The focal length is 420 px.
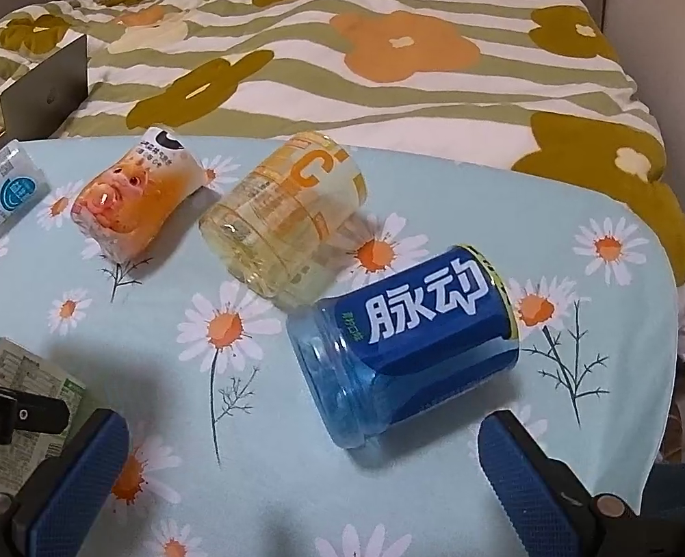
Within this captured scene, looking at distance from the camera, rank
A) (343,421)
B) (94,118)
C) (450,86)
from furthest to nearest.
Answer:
(94,118), (450,86), (343,421)

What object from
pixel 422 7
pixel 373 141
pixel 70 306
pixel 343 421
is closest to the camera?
pixel 343 421

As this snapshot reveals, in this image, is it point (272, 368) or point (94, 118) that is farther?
point (94, 118)

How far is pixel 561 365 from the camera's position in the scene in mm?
198

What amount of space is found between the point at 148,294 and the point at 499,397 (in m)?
0.215

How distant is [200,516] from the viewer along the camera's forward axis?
0.175 meters

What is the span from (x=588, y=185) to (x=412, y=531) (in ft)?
1.089

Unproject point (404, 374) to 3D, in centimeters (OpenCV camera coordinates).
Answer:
(2.3, 3.5, 15.1)

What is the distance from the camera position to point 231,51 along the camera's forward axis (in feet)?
2.548

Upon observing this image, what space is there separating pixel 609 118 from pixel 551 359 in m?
0.454

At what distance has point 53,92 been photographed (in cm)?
71.4

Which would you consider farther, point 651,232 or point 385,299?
point 651,232

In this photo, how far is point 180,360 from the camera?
0.729 ft

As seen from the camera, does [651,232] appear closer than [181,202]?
Yes

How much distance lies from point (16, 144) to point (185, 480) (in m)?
0.344

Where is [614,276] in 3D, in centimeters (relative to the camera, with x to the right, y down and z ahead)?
(16.7, -0.3, 21.8)

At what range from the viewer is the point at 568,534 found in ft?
0.212

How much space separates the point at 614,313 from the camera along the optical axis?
0.675ft

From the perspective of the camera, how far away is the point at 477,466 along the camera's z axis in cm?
17.7

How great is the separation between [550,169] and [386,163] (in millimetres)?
198

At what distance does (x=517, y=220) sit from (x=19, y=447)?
1.037 ft

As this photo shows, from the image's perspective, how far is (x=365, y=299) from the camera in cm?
16.5

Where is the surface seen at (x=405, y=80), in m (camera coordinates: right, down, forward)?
(0.112, -0.334, 0.651)
